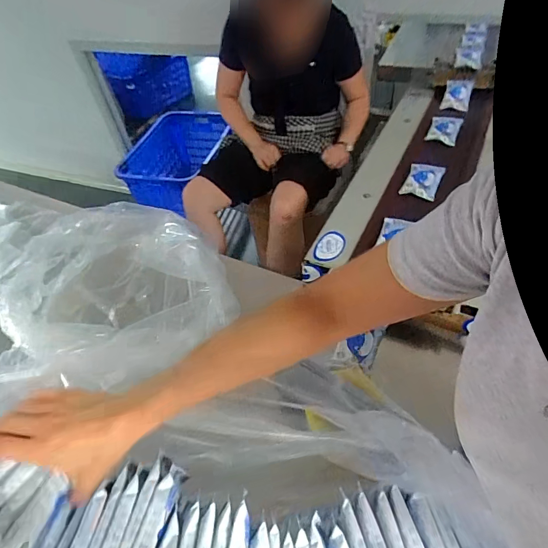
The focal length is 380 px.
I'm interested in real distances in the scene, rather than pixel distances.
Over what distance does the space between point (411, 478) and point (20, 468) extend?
1.303 feet

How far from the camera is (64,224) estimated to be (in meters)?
0.972

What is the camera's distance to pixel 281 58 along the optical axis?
114.7cm

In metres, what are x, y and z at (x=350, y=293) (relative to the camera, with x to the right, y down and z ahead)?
(0.074, 0.019, 0.367)

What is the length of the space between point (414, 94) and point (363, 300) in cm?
109.3

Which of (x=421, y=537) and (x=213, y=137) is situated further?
(x=213, y=137)

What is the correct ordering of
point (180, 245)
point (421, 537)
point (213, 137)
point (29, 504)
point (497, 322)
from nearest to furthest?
point (497, 322) < point (29, 504) < point (421, 537) < point (180, 245) < point (213, 137)

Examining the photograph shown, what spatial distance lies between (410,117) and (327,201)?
14.92 inches

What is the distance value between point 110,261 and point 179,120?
1584 millimetres

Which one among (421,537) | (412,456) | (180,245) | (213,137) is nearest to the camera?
(421,537)

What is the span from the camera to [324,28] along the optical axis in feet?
3.767

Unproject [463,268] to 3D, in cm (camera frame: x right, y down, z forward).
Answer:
(13.9, -0.4, 27.7)

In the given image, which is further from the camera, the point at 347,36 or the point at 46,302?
the point at 347,36

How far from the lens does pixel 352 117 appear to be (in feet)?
4.271

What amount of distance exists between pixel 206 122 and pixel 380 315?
225.6 centimetres

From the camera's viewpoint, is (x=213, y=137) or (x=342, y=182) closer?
(x=342, y=182)

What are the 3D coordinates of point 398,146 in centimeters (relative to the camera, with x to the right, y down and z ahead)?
(39.8, -40.6, 120.3)

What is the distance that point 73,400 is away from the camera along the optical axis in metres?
0.383

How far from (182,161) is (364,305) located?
7.650 ft

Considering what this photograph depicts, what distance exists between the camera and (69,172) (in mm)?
2535

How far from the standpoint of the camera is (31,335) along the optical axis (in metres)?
0.732

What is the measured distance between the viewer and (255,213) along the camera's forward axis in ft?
5.913

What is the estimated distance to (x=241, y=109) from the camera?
1.437 metres
